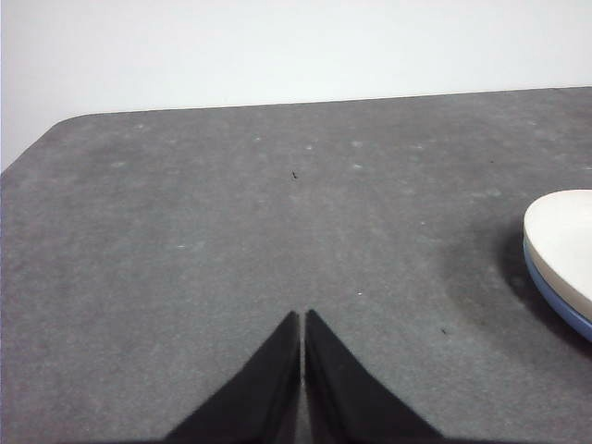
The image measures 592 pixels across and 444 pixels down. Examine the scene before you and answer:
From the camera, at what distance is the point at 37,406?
236 mm

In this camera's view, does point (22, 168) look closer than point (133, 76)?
Yes

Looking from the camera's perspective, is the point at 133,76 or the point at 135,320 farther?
the point at 133,76

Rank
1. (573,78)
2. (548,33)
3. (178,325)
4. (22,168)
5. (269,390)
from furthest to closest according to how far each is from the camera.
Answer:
(573,78) → (548,33) → (22,168) → (178,325) → (269,390)

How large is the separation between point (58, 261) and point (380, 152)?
0.373m

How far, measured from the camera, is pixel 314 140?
57.2cm

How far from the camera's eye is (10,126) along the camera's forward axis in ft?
2.210

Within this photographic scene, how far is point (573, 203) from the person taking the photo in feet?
1.152

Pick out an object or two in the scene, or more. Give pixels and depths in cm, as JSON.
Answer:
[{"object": "desk", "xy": [232, 232], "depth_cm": 38.3}]

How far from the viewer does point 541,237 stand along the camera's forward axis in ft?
1.091

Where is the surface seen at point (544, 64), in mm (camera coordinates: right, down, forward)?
(419, -275, 732)

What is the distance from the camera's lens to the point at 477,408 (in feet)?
0.761

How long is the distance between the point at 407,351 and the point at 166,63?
58.0cm

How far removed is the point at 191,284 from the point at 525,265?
264 millimetres

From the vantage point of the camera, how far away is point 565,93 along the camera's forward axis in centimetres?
73.2

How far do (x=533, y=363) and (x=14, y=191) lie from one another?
0.513 m

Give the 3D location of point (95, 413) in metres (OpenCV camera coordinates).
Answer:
(-0.114, 0.105, 0.233)

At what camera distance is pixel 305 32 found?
65.5 centimetres
